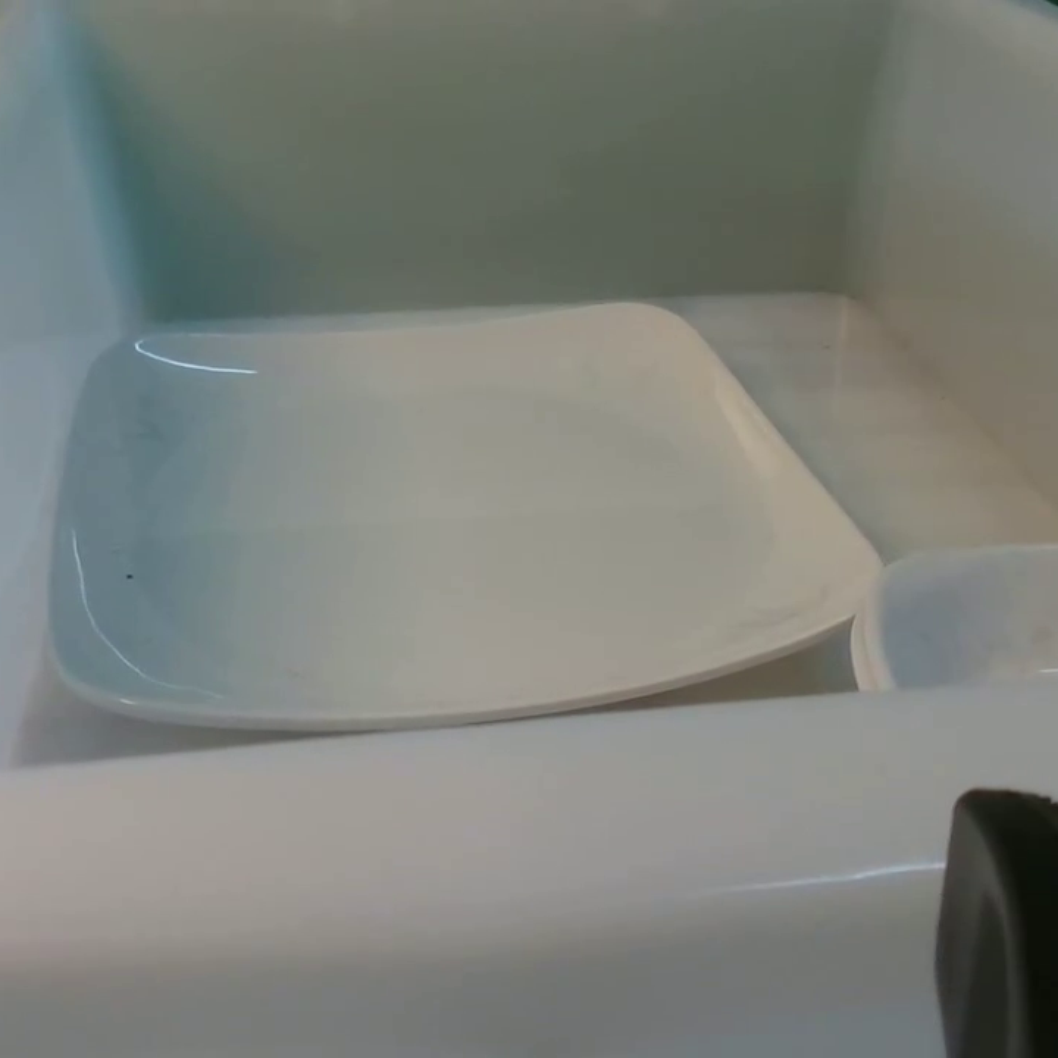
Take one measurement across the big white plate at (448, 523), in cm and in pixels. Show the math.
Physical size ≈ 24.6 cm
Edge pixels: (56, 545), (827, 494)
Size in the image = sqrt((827 - 56)^2 + (545 - 494)^2) = 773 px
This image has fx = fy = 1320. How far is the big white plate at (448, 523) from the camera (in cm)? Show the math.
Distance = focal length * physical size / size in the image = 1320 * 24.6 / 773 = 42.0 cm
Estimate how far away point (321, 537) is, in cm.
42.9
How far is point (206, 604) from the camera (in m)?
0.395
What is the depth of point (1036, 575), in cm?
36.3
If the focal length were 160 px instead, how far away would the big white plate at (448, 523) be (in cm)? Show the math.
Distance = focal length * physical size / size in the image = 160 * 24.6 / 773 = 5.1 cm
